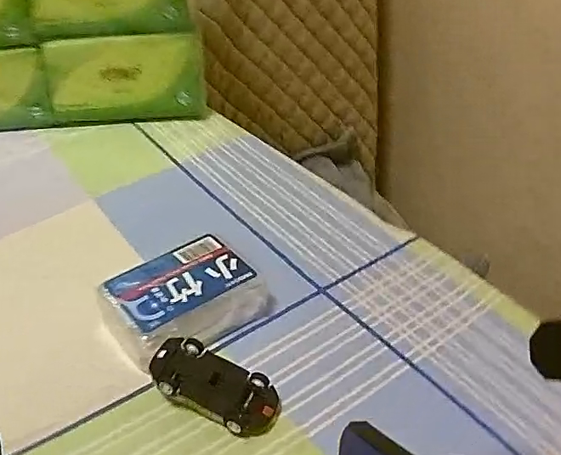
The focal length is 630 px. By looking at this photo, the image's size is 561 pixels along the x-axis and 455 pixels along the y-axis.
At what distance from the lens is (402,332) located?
0.364 meters

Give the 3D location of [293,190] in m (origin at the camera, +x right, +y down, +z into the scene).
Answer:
(0.010, -0.028, 0.474)

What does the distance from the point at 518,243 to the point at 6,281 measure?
78.4 cm

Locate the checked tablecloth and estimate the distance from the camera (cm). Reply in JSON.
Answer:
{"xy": [51, 265], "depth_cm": 39.9}

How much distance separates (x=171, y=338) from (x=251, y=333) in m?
0.057

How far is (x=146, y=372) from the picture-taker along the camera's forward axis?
0.331 meters

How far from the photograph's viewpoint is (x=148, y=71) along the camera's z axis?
51.5cm

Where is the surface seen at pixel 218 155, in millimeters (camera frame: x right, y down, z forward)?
(-49, -58, 507)

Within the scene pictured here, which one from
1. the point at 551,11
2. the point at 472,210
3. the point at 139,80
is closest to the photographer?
the point at 139,80

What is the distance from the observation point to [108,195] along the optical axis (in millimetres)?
462

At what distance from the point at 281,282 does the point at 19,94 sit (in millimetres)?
296

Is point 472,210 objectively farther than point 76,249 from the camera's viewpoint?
Yes

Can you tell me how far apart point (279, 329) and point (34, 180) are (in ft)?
0.806

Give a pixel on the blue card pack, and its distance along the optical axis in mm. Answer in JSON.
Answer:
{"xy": [187, 293], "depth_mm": 340}

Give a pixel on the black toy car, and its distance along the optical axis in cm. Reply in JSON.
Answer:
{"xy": [214, 384], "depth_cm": 30.8}

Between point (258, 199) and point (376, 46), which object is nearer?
point (258, 199)

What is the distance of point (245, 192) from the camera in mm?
471

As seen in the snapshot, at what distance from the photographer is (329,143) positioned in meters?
0.904

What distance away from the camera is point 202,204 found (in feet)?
1.499

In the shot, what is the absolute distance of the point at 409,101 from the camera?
1003mm
